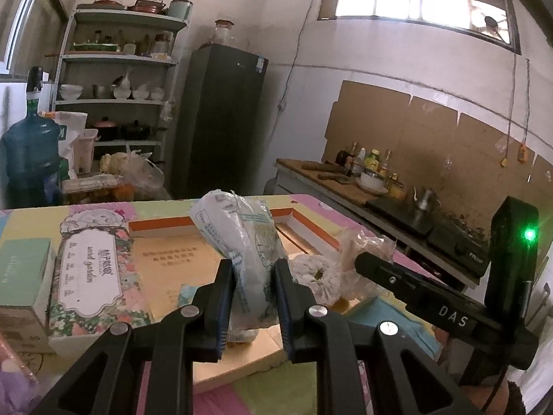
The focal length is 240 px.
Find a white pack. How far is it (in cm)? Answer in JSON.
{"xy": [248, 244], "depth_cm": 10.8}
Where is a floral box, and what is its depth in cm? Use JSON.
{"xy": [91, 275], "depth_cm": 15.2}
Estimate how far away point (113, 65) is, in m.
1.444
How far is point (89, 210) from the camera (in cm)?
32.9
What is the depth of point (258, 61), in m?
1.698
